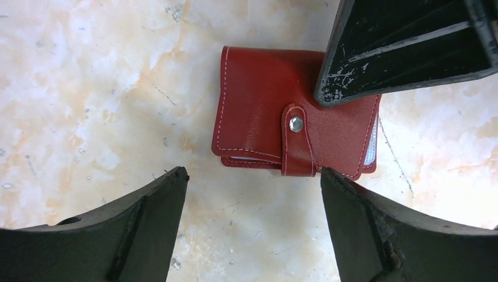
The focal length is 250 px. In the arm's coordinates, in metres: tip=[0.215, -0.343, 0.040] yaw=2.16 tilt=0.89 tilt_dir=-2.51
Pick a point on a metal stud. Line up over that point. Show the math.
Metal stud: at (296, 120)
Where the gripper would land: (254, 170)
Offset right in the image ≈ 0.025 m
Offset up in the image ≈ 0.032 m
Image right, in the arm's axes = (cos(yaw), sin(yaw)) = (cos(2.16), sin(2.16)) = (-0.556, 0.831)
Image up, in the arm's axes = (-sin(yaw), cos(yaw)) = (-0.831, -0.556)
Move = offset right · image right + offset up · image up = 0.025 · (-0.556, 0.831) + 0.032 · (-0.831, -0.556) = (-0.040, 0.003) m
New position = tip + move = (0.215, -0.343) + (-0.040, 0.003) = (0.175, -0.340) m
Distance to move = √((-0.040)² + 0.003²) = 0.040 m
Lined up already (within 0.02 m)? 0.040 ≥ 0.02, so no
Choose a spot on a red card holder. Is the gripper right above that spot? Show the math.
Red card holder: at (268, 76)
Where the gripper would land: (254, 170)
Offset right in the image ≈ 0.008 m
Offset up in the image ≈ 0.057 m
Image right, in the arm's axes = (cos(yaw), sin(yaw)) = (cos(2.16), sin(2.16)) = (-0.556, 0.831)
Image up, in the arm's axes = (-sin(yaw), cos(yaw)) = (-0.831, -0.556)
Move = offset right · image right + offset up · image up = 0.008 · (-0.556, 0.831) + 0.057 · (-0.831, -0.556) = (-0.052, -0.025) m
New position = tip + move = (0.215, -0.343) + (-0.052, -0.025) = (0.163, -0.368) m
Distance to move = √((-0.052)² + (-0.025)²) = 0.058 m
Lined up (within 0.02 m)? 0.058 ≥ 0.02, so no
